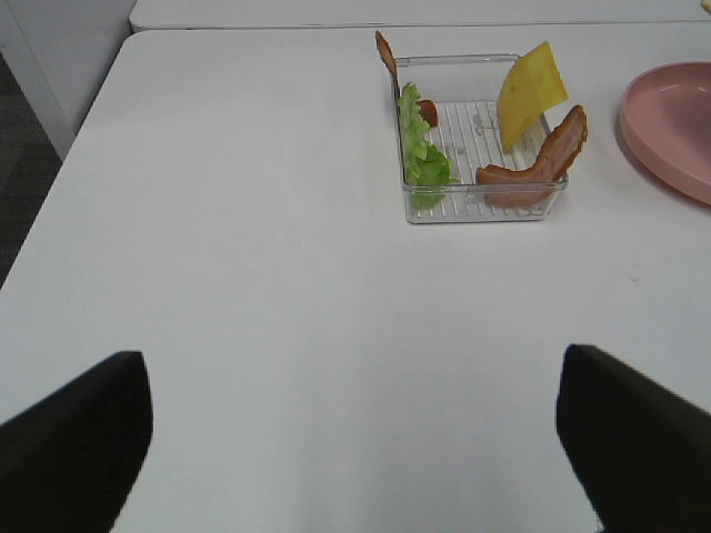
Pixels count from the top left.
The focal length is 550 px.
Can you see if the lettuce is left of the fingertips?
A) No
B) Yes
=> A) No
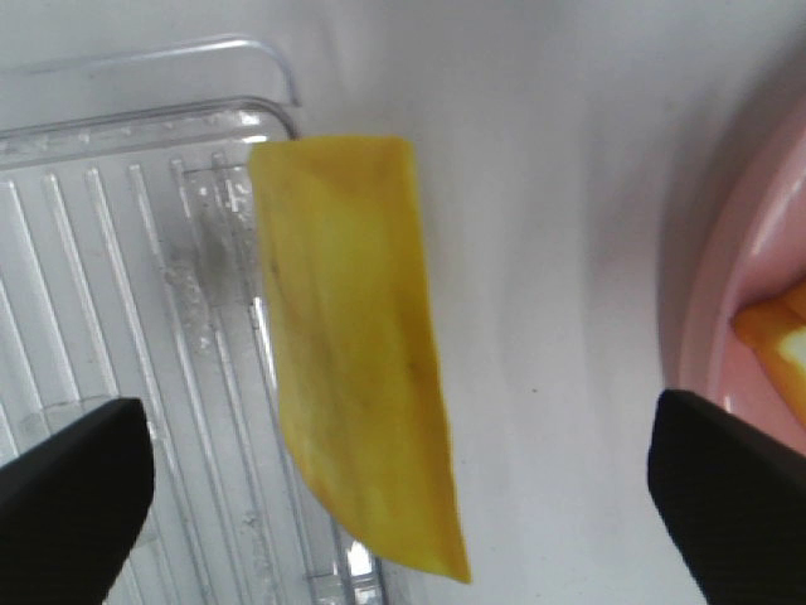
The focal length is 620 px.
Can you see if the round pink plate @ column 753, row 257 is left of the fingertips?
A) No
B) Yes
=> A) No
